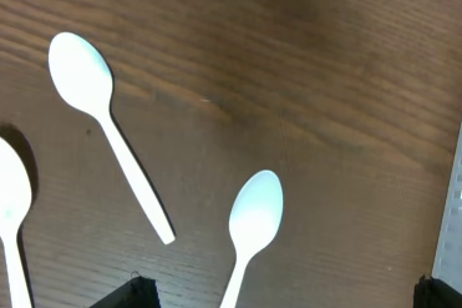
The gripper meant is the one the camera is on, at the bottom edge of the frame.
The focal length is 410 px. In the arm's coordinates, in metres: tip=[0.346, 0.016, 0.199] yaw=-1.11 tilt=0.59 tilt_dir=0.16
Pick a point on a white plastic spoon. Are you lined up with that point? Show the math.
White plastic spoon: pixel (255, 217)
Going straight down, the gripper lands at: (225, 229)
Error right in the image ≈ 0.021 m
Error up in the image ≈ 0.009 m
Image right, in the arm's axes = (cos(yaw), sin(yaw)) = (cos(-1.11), sin(-1.11)) = (0.445, -0.896)
Image up, in the arm's axes = (-sin(yaw), cos(yaw)) = (0.896, 0.445)
Move = error right * image right + error up * image up = 0.021 * (0.445, -0.896) + 0.009 * (0.896, 0.445) = (0.017, -0.015) m
Target = tip + move = (0.346, 0.016) + (0.017, -0.015) = (0.363, 0.001) m
Distance to move = sqrt(0.017^2 + (-0.015)^2) = 0.023 m
Lined up (within 0.02 m)? 0.023 >= 0.02, so no
